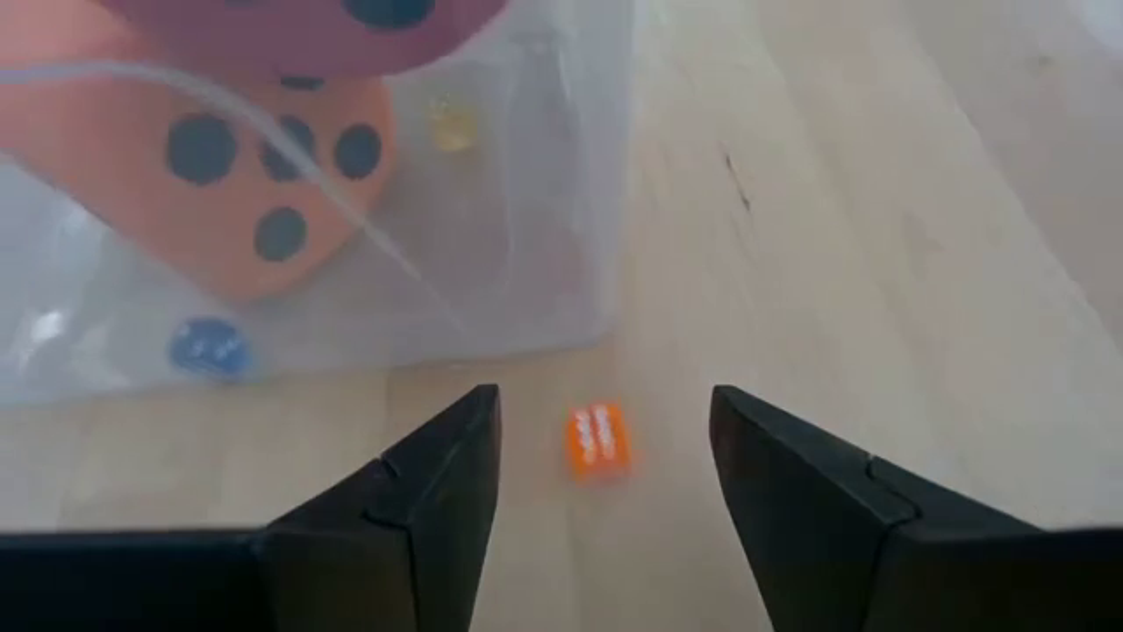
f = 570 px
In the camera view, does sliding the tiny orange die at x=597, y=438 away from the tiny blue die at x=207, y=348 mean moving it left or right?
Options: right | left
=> right
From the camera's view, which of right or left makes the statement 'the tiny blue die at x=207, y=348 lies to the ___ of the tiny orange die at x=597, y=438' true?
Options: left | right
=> left
